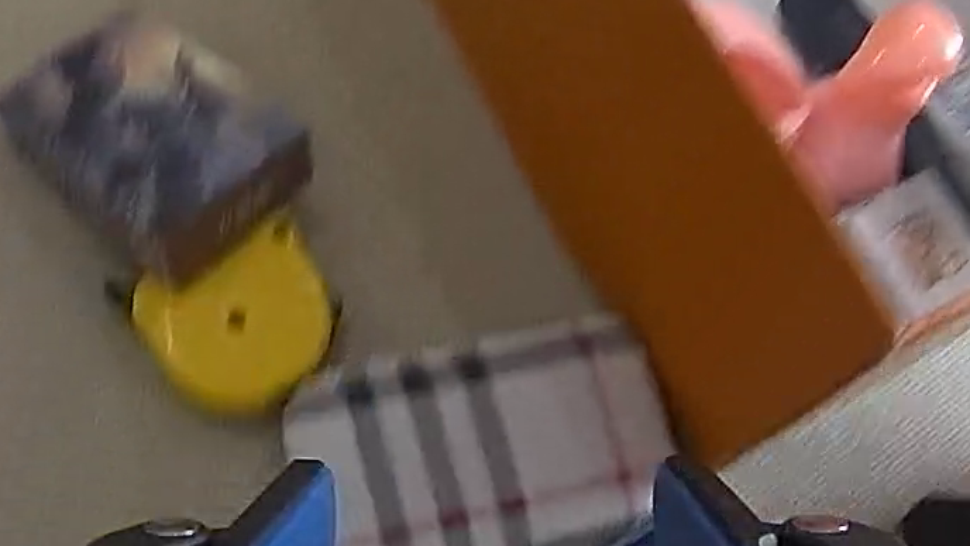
**I'm about to grab the yellow disc at (x=236, y=335). How wide is it? In m, please. Number only.**
0.053

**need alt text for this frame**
Blurry wrist-camera view of assorted items on a tan surface beside an orange-brown panel.

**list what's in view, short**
dark patterned box, yellow rounded item, plaid item, orange-brown panel, glossy pink object, gripper fingers

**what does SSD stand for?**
solid-state drive

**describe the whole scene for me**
A gripper with blue and black fingers is over a plaid item on a dull tan surface. A dark patterned box overlaps a rounded yellow item on the left. An orange-brown panel runs diagonally on the right, with a glossy pink object and other clutter beyond it.

